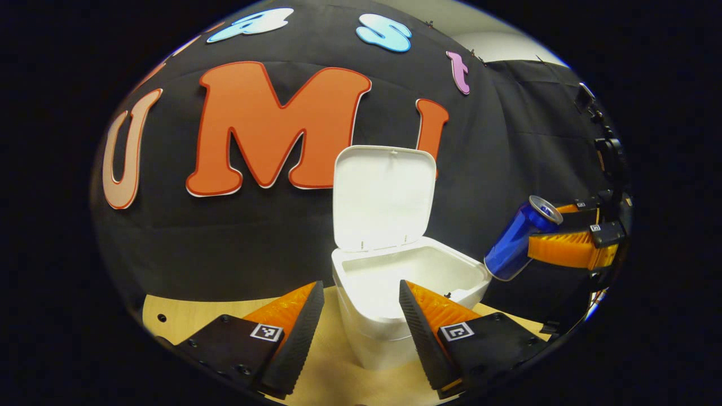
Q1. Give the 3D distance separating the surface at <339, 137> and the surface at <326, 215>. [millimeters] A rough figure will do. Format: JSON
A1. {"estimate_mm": 188}

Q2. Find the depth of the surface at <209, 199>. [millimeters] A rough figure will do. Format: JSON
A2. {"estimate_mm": 249}

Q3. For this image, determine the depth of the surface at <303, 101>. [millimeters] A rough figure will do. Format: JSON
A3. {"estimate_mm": 273}

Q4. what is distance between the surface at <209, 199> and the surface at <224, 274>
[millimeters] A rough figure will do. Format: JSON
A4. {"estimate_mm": 207}

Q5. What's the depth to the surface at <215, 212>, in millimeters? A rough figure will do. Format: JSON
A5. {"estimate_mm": 262}

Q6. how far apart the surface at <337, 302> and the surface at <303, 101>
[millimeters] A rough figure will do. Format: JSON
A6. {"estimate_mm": 573}

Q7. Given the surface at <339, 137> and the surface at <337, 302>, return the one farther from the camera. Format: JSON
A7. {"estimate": "surface at <337, 302>"}

